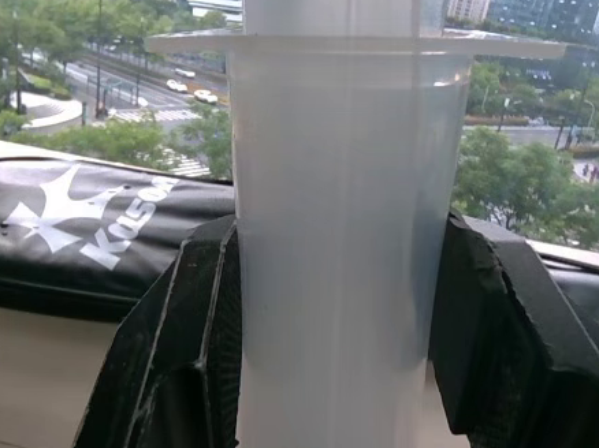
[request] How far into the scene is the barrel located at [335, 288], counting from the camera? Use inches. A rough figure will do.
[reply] About 3 in.
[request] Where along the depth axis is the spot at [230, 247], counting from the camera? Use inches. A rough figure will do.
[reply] About 3 in.
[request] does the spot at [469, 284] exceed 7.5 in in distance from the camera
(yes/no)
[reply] No.
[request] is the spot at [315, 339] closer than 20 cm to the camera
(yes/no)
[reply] Yes.
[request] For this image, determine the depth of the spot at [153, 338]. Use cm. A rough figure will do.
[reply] About 6 cm.
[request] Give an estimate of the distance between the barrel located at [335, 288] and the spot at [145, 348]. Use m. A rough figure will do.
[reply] About 0.03 m.
